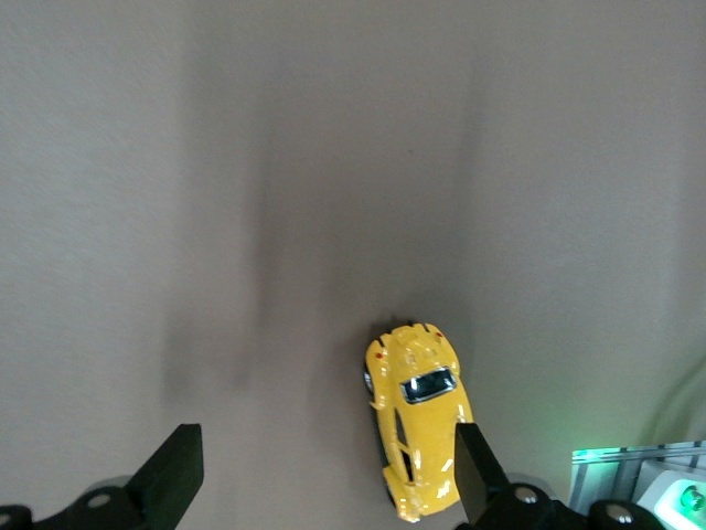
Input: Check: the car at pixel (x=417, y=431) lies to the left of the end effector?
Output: no
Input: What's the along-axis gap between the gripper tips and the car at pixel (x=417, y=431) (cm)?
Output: That'd be 3 cm.
